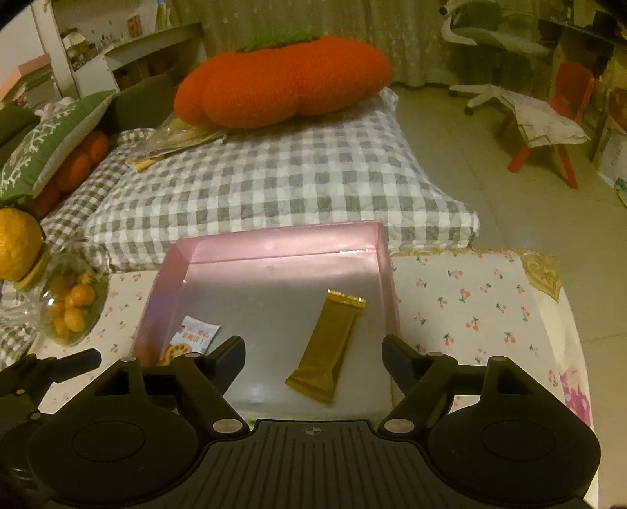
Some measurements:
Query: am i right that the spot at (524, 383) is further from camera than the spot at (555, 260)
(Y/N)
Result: N
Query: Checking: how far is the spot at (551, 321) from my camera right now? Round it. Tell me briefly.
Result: Roughly 9 inches.
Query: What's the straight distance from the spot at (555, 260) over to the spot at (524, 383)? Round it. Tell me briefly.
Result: Somewhere around 34 inches.
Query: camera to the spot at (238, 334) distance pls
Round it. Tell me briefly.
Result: 12 inches from the camera.
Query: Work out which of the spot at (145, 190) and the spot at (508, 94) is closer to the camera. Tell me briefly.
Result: The spot at (145, 190), I think.
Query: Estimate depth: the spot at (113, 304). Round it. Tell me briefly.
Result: Roughly 14 inches from the viewpoint.
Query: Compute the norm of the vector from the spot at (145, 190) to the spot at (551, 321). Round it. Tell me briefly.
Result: About 22 inches apart.
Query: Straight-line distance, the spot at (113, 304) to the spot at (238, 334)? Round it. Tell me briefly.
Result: Somewhere around 9 inches.
